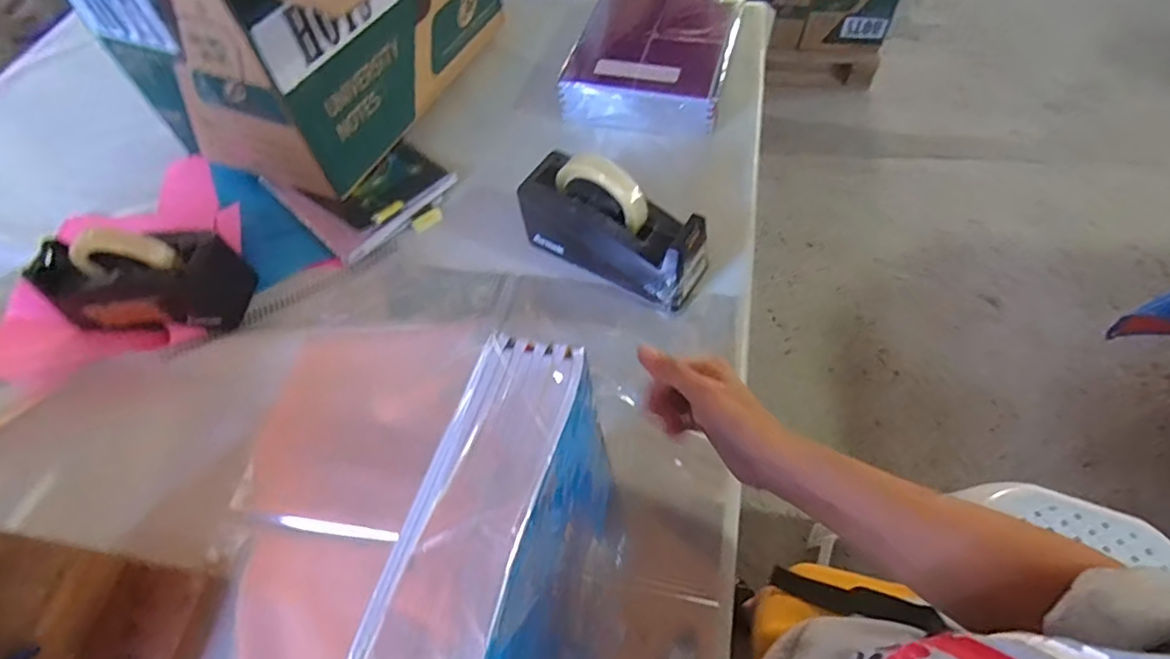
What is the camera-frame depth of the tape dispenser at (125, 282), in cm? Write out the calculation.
Edges: (23, 276), (257, 285)
Physical size across the line of sight ≈ 25.9 cm
Size in pixels = √((257 − 23)² + (285 − 276)²) = 234 px
Focal length ≈ 570 px
Distance = focal length × physical size / size in pixels = 570 × 25.9 / 234 = 63.1 cm
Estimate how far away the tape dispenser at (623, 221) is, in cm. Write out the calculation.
Edges: (521, 183), (706, 271)
Physical size across the line of sight ≈ 21.8 cm
Size in pixels = √((706 − 521)² + (271 − 183)²) = 205 px
Distance = focal length × physical size / size in pixels = 570 × 21.8 / 205 = 60.6 cm
